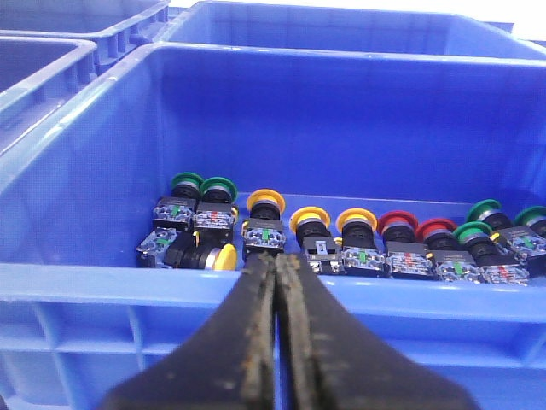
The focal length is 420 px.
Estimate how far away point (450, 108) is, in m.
0.419
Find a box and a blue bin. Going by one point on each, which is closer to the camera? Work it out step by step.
Box: at (226, 23), depth ≈ 67.2 cm
Blue bin: at (427, 136), depth ≈ 43.3 cm
Compare the depths: 43.3 < 67.2
Answer: blue bin
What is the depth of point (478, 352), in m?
0.159
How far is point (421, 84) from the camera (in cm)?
40.7
